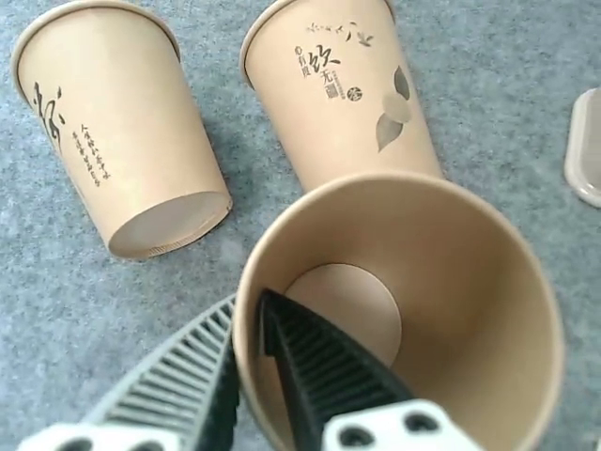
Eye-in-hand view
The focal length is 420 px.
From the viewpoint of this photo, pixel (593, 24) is 9.9in away.
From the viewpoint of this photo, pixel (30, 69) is 6.5in away.
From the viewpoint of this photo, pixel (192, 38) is 10.1in away.
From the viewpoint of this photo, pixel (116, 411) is 3.1in away.
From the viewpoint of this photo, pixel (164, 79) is 6.8in away.
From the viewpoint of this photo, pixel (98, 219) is 6.4in away.
